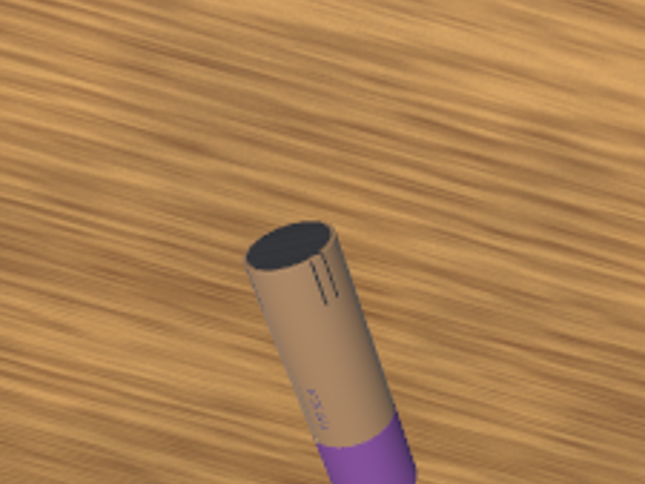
Operator: Measure pixel (288,133) to the battery at pixel (331,362), straight line.
Robot: Close to 50 mm.
Operator: Tell me the distance from the viewpoint to the battery at pixel (331,362).
Robot: I'd say 197 mm.
Operator: Would pixel (339,385) be farther from the viewpoint than pixel (121,431)? (Y/N)
Robot: N.
Operator: Do you think pixel (127,410) or pixel (531,124) is closer to the camera?
Robot: I'd say pixel (531,124).
Operator: Let me know whether pixel (288,133) is farther from the camera than 410 mm. (Y/N)
Robot: N.
Operator: Which object has the greater depth, pixel (116,236) or pixel (144,1)?
Robot: I think pixel (116,236).
Operator: how far is it pixel (121,431) to pixel (339,385)
Robot: approx 74 mm
